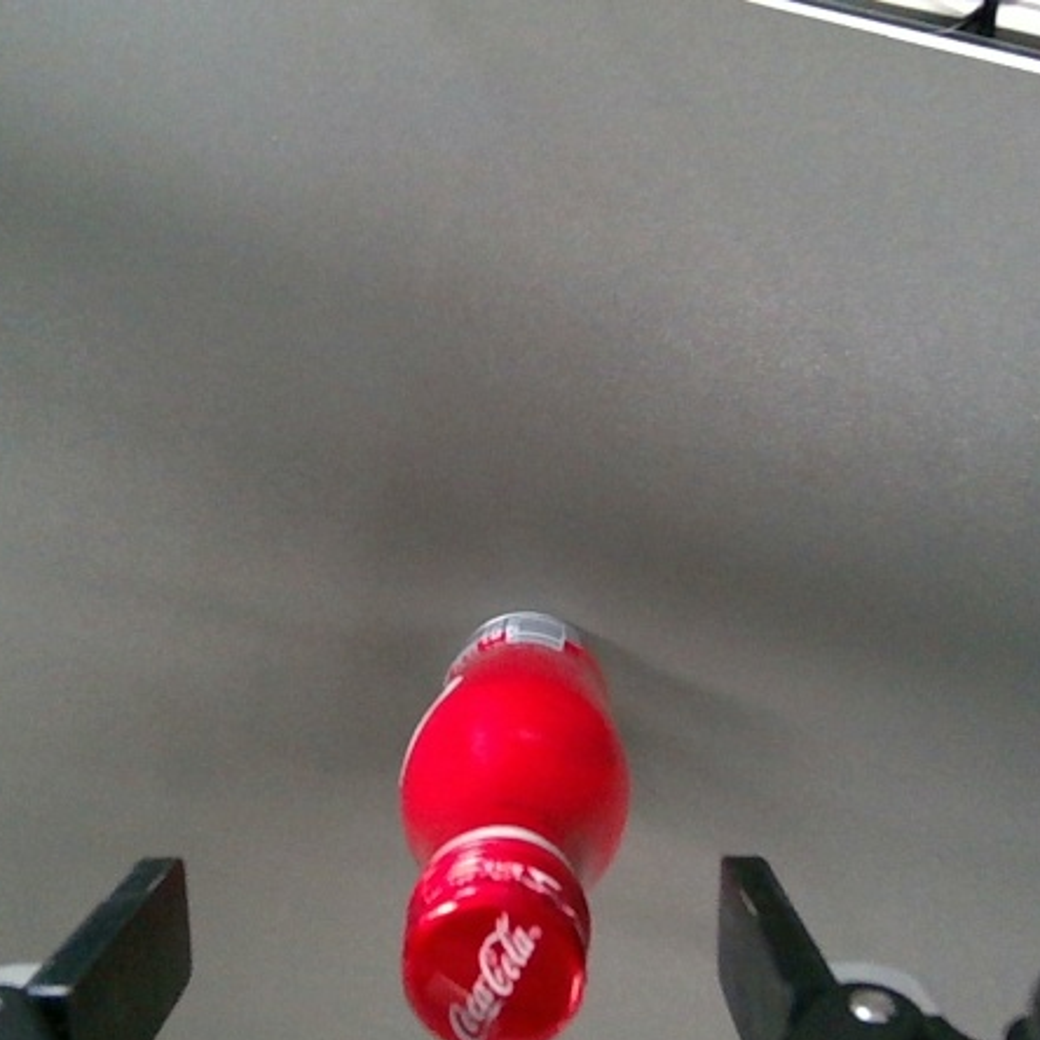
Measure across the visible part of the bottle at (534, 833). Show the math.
Physical size ≈ 4.3 cm
Endpoints: (406, 833), (619, 833)
Size in the image = 619 - 406 = 213 px
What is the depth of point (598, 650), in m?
0.305
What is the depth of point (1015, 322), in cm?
29.2
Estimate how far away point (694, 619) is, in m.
0.303
